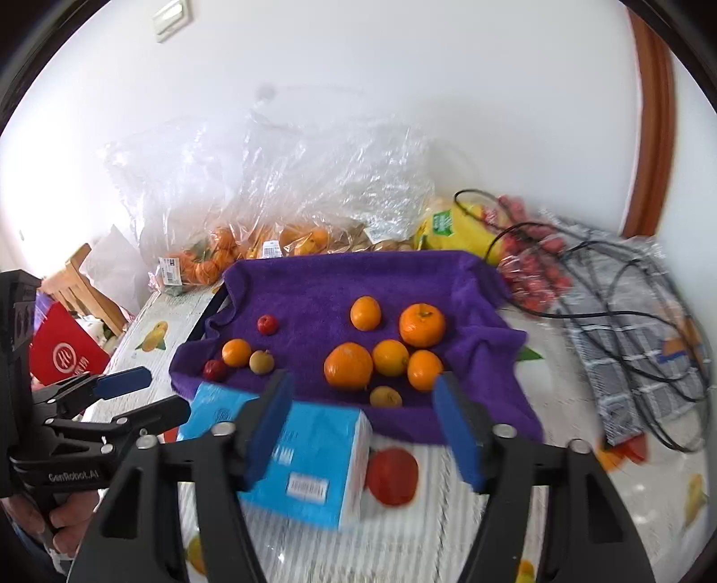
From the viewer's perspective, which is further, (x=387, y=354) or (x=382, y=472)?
(x=387, y=354)

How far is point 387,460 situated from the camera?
0.664ft

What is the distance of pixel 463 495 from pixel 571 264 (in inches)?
11.10

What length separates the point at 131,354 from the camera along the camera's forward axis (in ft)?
1.114

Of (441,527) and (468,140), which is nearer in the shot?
(441,527)

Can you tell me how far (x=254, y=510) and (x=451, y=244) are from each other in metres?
0.362

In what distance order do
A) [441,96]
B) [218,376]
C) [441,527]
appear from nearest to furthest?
[441,527] < [218,376] < [441,96]

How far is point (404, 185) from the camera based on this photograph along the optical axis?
1.061 feet

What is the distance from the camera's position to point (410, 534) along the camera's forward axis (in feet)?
0.505

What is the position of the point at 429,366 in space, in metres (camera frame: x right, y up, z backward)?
(0.056, -0.051, -0.224)

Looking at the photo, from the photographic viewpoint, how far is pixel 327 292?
0.353 metres

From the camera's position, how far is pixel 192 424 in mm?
182

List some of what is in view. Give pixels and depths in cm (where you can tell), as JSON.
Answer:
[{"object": "small brown fruit", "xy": [386, 396], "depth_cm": 21.9}, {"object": "checked cloth", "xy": [614, 403]}, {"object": "blue box", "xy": [313, 467], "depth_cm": 15.4}, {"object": "purple towel", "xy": [313, 287], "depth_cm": 36.7}, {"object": "yellow package", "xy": [461, 233], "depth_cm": 33.2}]

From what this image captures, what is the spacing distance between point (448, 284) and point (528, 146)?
0.266m

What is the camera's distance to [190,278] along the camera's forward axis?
40.5cm

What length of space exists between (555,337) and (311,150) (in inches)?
14.65

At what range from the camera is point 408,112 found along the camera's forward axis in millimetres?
326

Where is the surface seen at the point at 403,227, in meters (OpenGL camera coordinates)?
(0.050, 0.095, -0.329)
